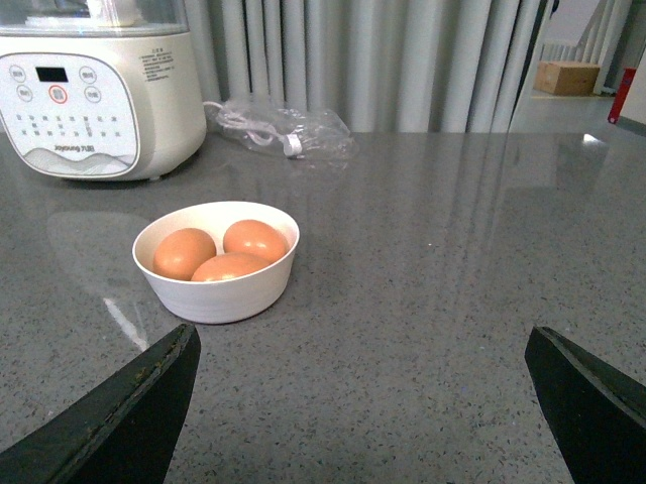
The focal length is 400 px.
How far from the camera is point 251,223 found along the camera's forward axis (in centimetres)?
31.7

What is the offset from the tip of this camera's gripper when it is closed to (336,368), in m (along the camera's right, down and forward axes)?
(0.000, 0.052, 0.146)

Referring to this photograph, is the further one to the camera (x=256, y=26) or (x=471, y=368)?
(x=256, y=26)

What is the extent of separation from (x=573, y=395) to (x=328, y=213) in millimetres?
363

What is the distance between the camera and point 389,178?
20.70 inches

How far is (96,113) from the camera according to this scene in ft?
1.38

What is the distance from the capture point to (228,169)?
55.0 cm

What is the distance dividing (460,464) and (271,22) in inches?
25.60

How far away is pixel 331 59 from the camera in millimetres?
673

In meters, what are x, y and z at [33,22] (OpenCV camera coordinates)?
(-0.313, -0.243, 0.431)

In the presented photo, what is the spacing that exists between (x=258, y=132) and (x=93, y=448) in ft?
2.07

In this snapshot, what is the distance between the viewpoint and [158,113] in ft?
1.49

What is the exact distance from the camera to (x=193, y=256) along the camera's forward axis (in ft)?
0.94

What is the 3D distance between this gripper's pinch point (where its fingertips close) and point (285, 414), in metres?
0.14

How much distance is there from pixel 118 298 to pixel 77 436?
0.27 metres

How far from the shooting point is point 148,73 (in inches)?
16.95

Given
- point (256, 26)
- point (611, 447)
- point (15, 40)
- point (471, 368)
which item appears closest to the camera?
point (611, 447)

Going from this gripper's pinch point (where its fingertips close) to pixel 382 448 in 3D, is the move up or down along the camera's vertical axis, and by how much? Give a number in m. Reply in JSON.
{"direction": "down", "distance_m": 0.079}

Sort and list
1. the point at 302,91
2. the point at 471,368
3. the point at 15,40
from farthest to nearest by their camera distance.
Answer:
the point at 302,91 → the point at 15,40 → the point at 471,368

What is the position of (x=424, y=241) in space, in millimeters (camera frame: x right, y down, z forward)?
(96, -5, 382)

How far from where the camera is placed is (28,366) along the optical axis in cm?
24.6

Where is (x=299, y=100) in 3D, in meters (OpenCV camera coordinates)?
(-0.043, -0.256, 0.699)

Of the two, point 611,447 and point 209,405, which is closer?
point 611,447

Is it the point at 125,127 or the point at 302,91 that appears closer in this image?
the point at 125,127

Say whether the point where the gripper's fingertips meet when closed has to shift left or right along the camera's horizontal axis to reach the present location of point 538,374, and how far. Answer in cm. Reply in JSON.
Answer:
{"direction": "right", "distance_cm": 4.4}

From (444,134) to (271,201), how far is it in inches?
15.87

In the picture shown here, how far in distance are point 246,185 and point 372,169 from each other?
0.17 meters
